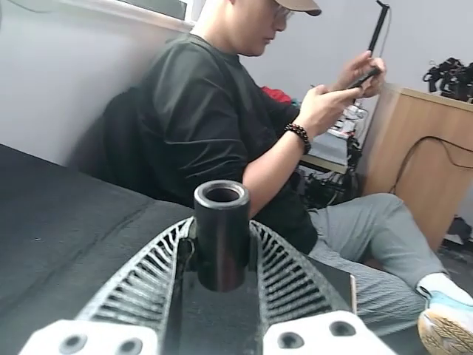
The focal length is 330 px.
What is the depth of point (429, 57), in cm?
185.1
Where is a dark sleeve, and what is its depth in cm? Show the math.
Position in the image: (222, 247)
Endpoints: (222, 180), (222, 291)
Span in the image = 291 − 180 = 111 px
Actual span ≈ 4.2 cm
Depth = focal length × actual span / span in the image = 330 × 4.2 / 111 = 12.5 cm
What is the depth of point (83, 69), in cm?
67.5
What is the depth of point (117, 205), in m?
0.469
